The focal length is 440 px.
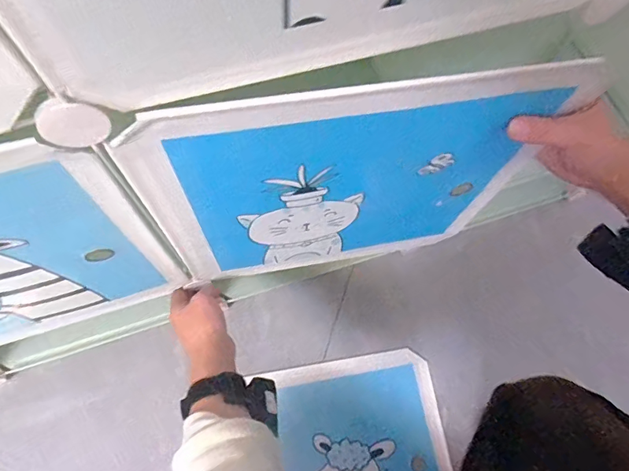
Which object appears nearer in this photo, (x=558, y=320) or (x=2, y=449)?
(x=2, y=449)

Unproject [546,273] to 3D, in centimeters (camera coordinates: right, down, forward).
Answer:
(44.7, 7.4, 84.7)

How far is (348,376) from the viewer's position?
738 mm

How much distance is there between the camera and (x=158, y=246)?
0.435m

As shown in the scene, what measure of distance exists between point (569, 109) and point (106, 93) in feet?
1.042

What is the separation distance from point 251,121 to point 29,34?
0.127 m

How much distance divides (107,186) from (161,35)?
140 millimetres

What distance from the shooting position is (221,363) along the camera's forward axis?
0.464 meters

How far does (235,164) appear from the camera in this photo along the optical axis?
32.9cm

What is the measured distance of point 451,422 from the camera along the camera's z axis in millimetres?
705

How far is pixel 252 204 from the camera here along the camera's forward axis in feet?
1.269

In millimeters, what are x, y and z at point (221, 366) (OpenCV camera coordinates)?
(-98, 138, 462)

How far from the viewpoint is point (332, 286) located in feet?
2.579

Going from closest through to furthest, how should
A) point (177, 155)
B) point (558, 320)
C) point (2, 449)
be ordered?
point (177, 155), point (2, 449), point (558, 320)

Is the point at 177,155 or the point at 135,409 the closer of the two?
the point at 177,155

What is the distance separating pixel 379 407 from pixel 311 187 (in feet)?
1.563

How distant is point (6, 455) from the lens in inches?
26.45

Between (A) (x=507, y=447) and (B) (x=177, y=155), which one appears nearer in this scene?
(B) (x=177, y=155)

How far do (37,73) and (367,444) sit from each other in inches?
26.34

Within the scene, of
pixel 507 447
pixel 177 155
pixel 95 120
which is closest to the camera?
pixel 95 120

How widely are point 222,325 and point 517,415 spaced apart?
30.6cm

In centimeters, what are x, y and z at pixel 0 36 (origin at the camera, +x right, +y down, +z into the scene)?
(-13.1, -8.3, 18.3)

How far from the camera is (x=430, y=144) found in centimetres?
36.7
